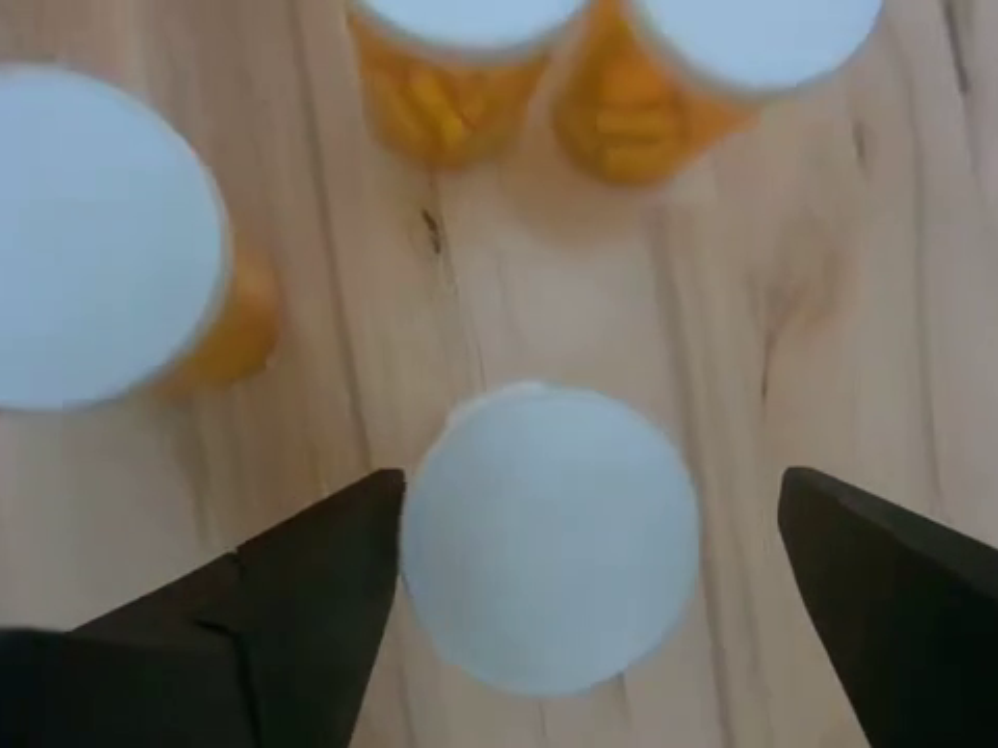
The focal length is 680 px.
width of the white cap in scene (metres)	0.044
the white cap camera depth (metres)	0.096
